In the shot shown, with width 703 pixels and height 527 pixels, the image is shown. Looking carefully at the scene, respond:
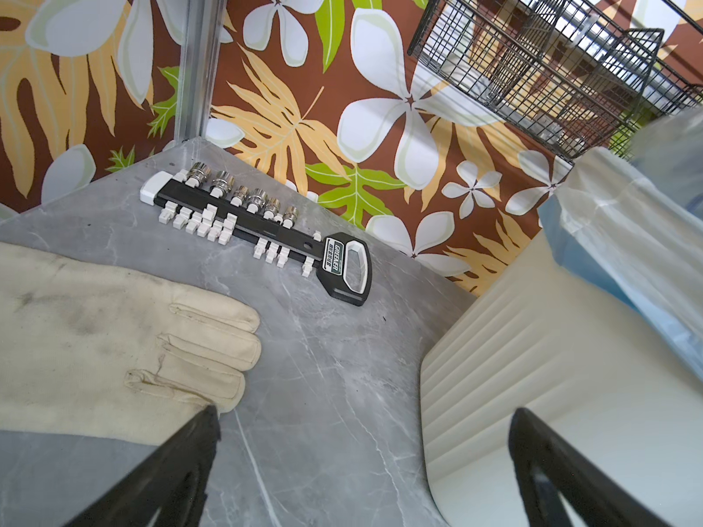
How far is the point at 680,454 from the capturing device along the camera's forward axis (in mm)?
145

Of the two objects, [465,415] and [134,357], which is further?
[465,415]

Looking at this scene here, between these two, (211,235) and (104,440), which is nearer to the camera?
(104,440)

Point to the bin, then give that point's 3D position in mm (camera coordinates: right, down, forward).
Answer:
(535, 365), at (139, 71, 217)

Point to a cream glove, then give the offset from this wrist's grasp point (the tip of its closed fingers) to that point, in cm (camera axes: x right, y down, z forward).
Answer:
[78, 328], offset (-22.2, -0.1, 15.3)

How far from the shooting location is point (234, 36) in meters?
0.462

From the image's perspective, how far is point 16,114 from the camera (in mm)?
296

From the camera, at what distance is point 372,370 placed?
36.5 centimetres

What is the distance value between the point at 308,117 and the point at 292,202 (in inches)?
5.45

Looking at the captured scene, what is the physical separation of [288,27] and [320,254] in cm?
32.0

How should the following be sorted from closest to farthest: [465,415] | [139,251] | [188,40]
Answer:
[465,415] < [139,251] < [188,40]

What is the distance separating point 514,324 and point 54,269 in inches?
15.88

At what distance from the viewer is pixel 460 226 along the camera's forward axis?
1.828 feet

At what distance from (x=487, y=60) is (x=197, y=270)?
1.529ft

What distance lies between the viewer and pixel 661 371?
148 mm

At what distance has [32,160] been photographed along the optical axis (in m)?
0.331

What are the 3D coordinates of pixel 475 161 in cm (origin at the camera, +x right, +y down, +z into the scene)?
(20.9, -16.0, 48.6)

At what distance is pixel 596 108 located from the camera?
0.413 metres

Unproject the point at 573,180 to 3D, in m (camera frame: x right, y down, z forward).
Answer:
(0.187, -0.066, 0.240)
